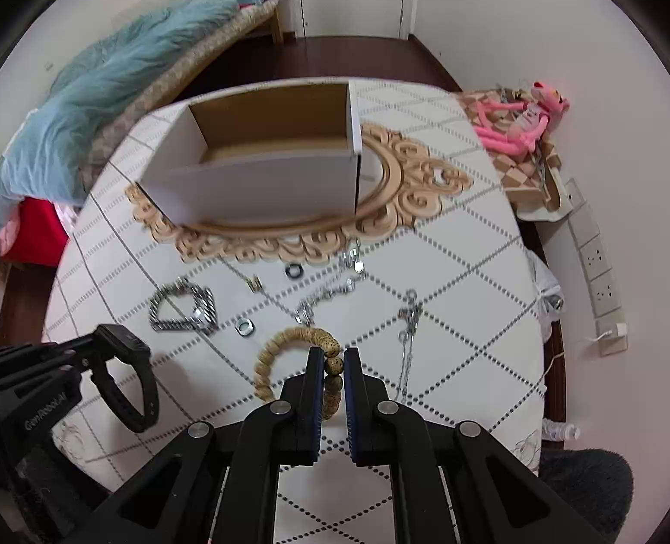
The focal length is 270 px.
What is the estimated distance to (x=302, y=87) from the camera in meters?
0.215

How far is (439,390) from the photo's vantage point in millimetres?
165

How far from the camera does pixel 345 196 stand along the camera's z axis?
0.201 meters

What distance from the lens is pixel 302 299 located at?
0.642ft

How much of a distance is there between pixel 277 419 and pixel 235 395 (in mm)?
122

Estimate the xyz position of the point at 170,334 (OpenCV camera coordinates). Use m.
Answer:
(-0.135, 0.050, 0.185)

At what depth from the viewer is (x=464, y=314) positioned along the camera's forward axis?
7.36 inches

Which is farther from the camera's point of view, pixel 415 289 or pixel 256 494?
pixel 415 289

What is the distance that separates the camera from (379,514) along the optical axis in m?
0.126

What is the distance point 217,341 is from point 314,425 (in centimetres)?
14.2

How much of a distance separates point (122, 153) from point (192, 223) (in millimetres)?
278

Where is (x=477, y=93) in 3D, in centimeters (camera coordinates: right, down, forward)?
(47.4, -61.0, 64.9)

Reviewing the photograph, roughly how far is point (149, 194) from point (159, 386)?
162 millimetres

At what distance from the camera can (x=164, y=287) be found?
202 mm

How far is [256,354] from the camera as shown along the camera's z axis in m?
0.179

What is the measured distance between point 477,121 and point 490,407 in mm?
806

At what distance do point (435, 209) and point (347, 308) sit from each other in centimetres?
12.4

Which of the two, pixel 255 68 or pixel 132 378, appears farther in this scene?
pixel 255 68

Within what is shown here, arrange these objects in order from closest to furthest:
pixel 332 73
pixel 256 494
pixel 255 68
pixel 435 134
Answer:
pixel 256 494, pixel 435 134, pixel 332 73, pixel 255 68

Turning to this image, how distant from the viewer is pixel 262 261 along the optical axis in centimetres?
21.0

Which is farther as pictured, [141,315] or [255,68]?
[255,68]

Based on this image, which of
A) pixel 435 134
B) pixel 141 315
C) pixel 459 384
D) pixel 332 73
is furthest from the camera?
pixel 332 73

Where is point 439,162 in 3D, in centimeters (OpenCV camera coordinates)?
(11.3, -12.0, 25.5)
